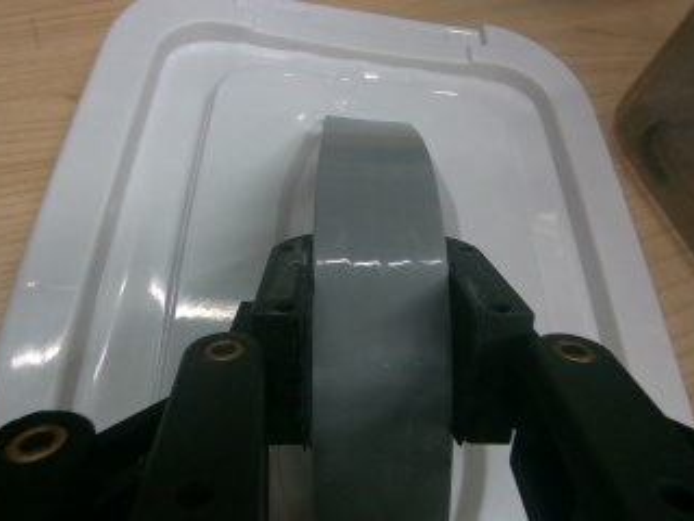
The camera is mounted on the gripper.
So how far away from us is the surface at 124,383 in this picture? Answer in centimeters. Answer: 11.4
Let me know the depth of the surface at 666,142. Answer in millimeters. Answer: 188
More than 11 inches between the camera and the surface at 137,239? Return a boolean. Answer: false
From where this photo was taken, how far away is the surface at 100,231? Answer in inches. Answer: 5.1
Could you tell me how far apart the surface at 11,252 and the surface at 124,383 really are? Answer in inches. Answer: 1.9
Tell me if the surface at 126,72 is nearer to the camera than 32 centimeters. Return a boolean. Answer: true
